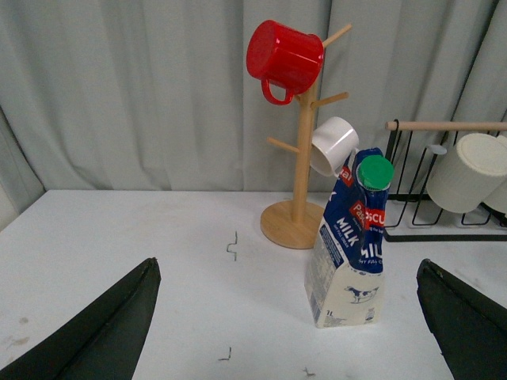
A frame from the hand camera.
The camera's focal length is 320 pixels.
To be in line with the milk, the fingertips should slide 9.3 cm to the right.
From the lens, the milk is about 32.2 cm away.
